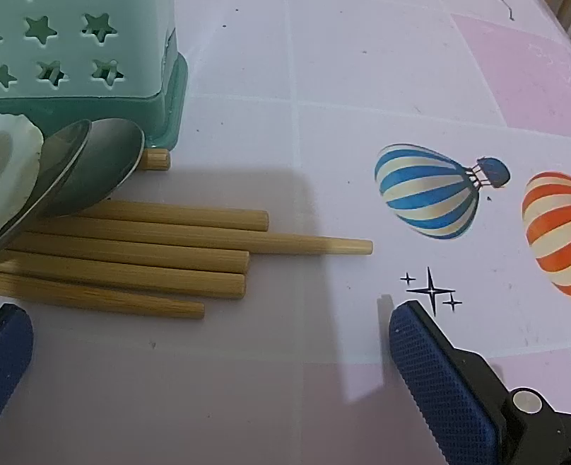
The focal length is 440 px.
Do you think the spot at [244, 366] or the spot at [526, 292] is closer to the camera?
=> The spot at [244, 366].
Is the spot at [198, 171] or the spot at [353, 328] the nearer one?
=> The spot at [353, 328].
Say how much deeper the spot at [533, 124] sits than the spot at [333, 156]. [centimetres]
=> 3.3 cm.
Compute the depth of the spot at [423, 88] in camera coordinates. [centimetres]
=> 19.9 cm.
So how far is the spot at [244, 366] from the spot at [198, 171]? [centimetres]
=> 7.2 cm.
Please estimate how far the spot at [526, 292] lies from the spot at [533, 124]. [centimetres]
=> 10.2 cm.
